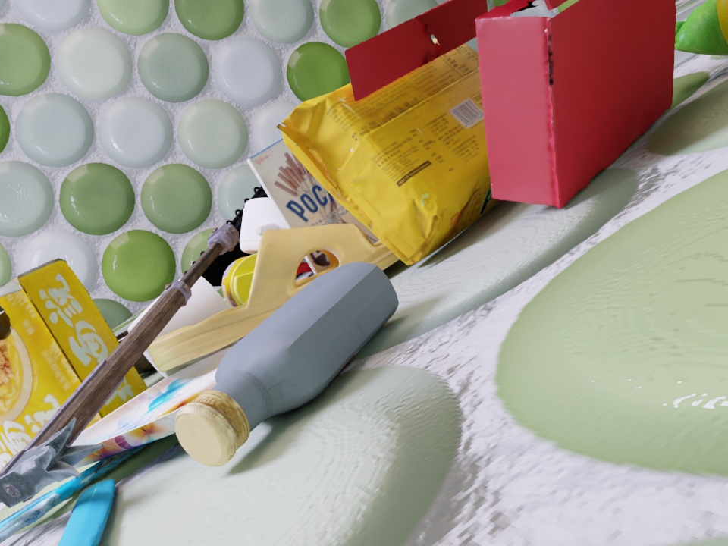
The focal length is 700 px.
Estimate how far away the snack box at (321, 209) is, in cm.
67.7
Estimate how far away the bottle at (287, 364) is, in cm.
39.9
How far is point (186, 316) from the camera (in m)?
0.665
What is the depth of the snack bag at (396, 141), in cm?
59.5
